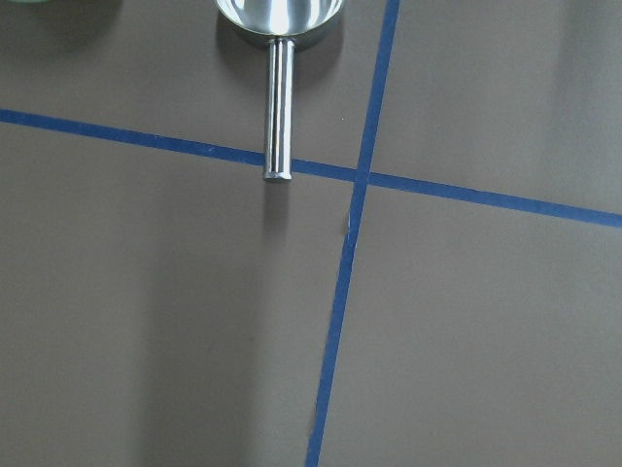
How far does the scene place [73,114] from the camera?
34.6 centimetres

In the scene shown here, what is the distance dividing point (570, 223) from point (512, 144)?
0.246 feet

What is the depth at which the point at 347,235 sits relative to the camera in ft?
1.13

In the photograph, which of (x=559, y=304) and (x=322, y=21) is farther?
(x=559, y=304)

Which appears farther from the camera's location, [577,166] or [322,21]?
[577,166]

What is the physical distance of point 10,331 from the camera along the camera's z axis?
35.0 centimetres

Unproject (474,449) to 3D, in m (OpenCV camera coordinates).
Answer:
(0.126, 0.168, 0.347)

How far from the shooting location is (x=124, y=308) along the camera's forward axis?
34.8cm

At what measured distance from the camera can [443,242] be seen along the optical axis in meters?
0.34

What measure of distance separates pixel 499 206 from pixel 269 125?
0.18 meters

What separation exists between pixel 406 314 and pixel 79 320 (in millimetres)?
254

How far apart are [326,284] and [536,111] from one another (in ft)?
0.68

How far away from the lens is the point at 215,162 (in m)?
0.34

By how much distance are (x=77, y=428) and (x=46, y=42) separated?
30.1cm

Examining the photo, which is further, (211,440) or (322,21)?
(211,440)

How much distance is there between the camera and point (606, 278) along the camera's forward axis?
1.127ft

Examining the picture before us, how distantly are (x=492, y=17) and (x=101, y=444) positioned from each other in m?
0.45

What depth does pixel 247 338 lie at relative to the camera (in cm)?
34.7

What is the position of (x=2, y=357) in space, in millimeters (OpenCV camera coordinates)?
(-243, 98, 351)

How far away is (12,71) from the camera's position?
0.35 m

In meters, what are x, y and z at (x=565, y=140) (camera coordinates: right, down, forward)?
(0.193, -0.070, 0.342)
